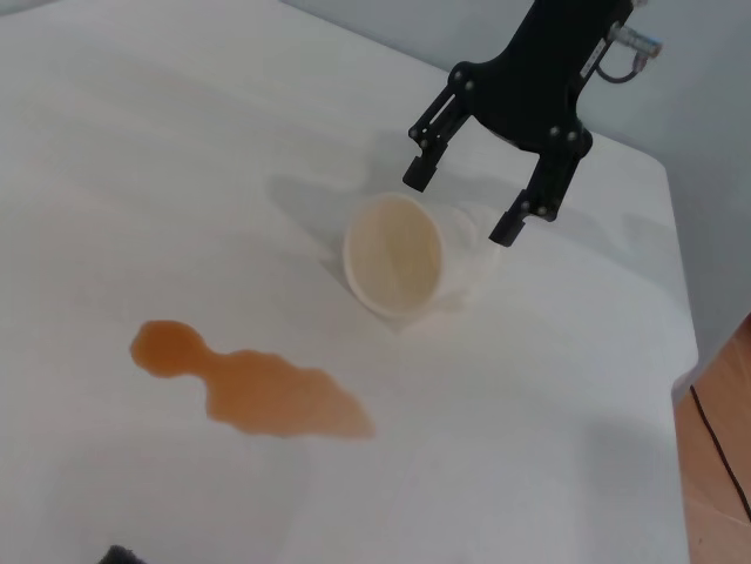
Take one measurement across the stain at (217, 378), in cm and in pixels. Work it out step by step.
Real size ≈ 12.3 cm
Edges: (131, 349), (373, 431)
Size in pixels = √((373 − 131)² + (431 − 349)²) = 256 px
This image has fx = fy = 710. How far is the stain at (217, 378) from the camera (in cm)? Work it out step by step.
Distance = focal length × real size ÷ size in pixels = 710 × 12.3 ÷ 256 = 34.1 cm
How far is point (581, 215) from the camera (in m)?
0.634
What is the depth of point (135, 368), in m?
0.335
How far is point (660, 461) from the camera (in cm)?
40.1
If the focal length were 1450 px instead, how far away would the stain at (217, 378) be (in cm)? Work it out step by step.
Distance = focal length × real size ÷ size in pixels = 1450 × 12.3 ÷ 256 = 69.7 cm
